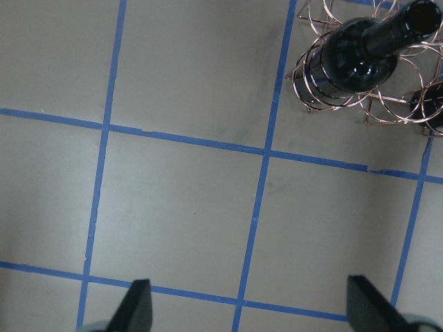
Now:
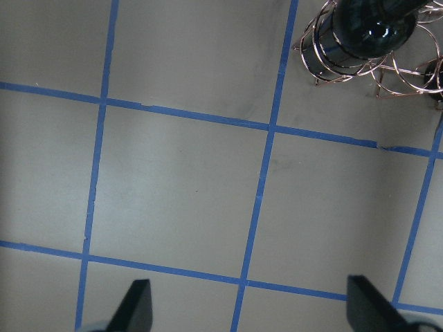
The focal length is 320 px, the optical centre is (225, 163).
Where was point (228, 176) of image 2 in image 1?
[225, 199]
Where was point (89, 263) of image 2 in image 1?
[89, 284]
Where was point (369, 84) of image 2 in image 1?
[359, 111]
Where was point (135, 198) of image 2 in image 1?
[135, 220]
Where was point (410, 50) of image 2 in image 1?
[396, 79]
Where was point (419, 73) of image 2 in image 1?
[405, 101]
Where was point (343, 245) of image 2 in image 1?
[337, 266]
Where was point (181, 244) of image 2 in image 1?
[179, 265]
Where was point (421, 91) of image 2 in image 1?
[405, 121]
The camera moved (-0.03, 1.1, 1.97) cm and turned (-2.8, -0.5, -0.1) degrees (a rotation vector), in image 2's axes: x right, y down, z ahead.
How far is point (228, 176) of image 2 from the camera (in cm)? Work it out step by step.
Match in image 1: (225, 199)
Lens distortion: small
Without the rotation = (225, 199) rotated by (2.8, 0.5, 0.1) degrees = (228, 183)
Parallax in y = 183 − 176 = 7 px, too small to triangulate
Depth ≈ 47.0 cm
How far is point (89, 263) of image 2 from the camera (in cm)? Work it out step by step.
Match in image 1: (89, 284)
Lens distortion: small
Without the rotation = (89, 284) rotated by (2.8, 0.5, 0.1) degrees = (94, 266)
Parallax in x = 94 − 89 = 5 px, too small to triangulate
Depth ≈ 49.2 cm
